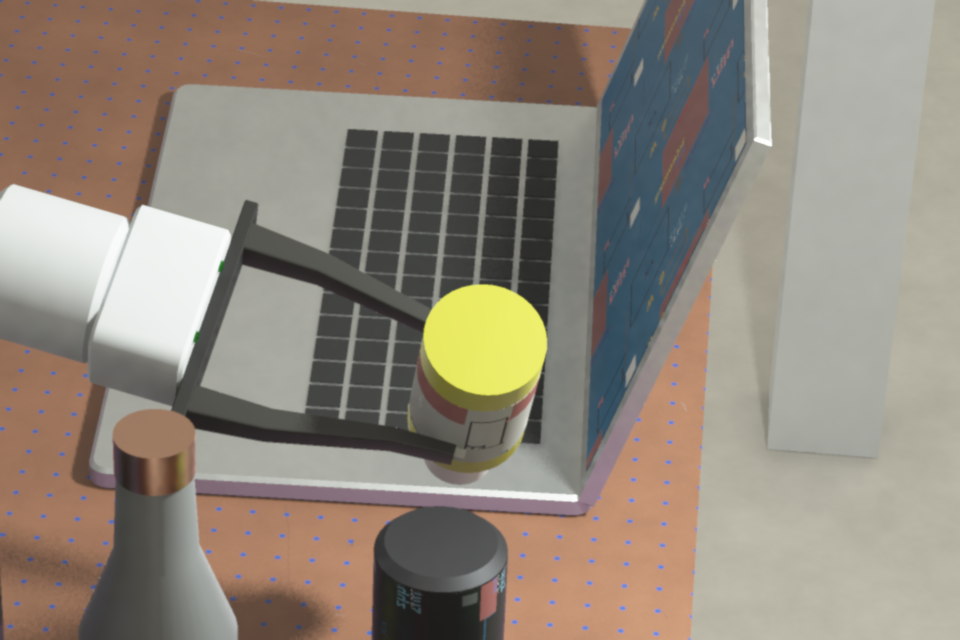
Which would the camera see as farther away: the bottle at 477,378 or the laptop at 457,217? The laptop
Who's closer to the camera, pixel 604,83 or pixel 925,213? Pixel 604,83
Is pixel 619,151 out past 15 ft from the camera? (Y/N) N
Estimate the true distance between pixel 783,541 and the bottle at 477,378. ~5.1 ft
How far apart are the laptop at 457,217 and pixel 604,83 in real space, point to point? ~0.6 ft
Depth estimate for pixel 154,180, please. ~6.1 ft
